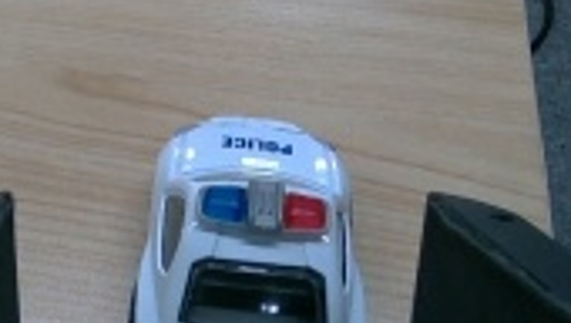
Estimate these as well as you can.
the camera and pixel (250, 136) less than 30 centimetres apart? Answer yes or no.
Answer:
yes
between pixel (105, 8) and the police car at (250, 274) which is further from camera
Answer:
pixel (105, 8)
Estimate how far from the lens pixel (105, 317) is.
Answer:
roughly 14.5 centimetres
Let me know the depth of pixel (136, 146).
Answer:
roughly 17.0 centimetres
